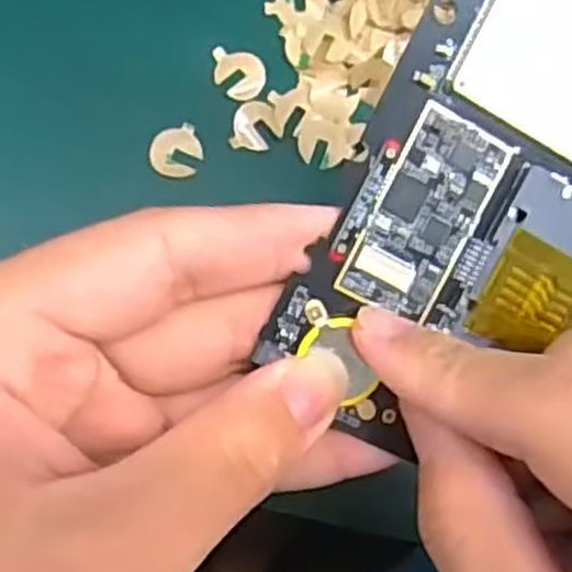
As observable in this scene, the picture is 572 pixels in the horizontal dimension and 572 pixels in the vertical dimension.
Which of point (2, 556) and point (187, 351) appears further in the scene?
point (187, 351)

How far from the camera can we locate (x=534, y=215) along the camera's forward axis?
0.606ft

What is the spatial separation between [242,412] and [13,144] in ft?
0.553

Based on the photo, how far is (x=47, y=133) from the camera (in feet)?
0.974

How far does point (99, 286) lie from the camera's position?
164 mm

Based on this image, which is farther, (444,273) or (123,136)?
(123,136)

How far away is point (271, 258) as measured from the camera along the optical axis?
181mm

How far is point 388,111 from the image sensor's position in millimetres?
182

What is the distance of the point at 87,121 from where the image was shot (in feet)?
0.982

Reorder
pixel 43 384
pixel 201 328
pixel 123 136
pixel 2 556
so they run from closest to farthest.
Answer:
pixel 2 556, pixel 43 384, pixel 201 328, pixel 123 136

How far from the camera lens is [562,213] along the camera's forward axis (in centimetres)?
18.5

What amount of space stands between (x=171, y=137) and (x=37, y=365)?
156 millimetres

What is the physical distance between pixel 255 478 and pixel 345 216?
0.195ft

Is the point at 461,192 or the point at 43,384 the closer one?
the point at 43,384

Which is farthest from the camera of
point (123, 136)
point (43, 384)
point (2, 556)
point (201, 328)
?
point (123, 136)

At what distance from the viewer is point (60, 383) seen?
0.165 meters

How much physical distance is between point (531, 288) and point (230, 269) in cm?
6.8

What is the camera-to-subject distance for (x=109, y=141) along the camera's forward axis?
299 millimetres

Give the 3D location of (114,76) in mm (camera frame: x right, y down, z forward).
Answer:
(-59, -72, 304)

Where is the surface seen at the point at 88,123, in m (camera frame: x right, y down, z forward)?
(-0.068, -0.055, 0.299)

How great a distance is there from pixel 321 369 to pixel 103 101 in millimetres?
161

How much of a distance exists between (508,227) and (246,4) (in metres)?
0.168

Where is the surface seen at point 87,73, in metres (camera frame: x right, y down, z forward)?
(-0.068, -0.073, 0.303)
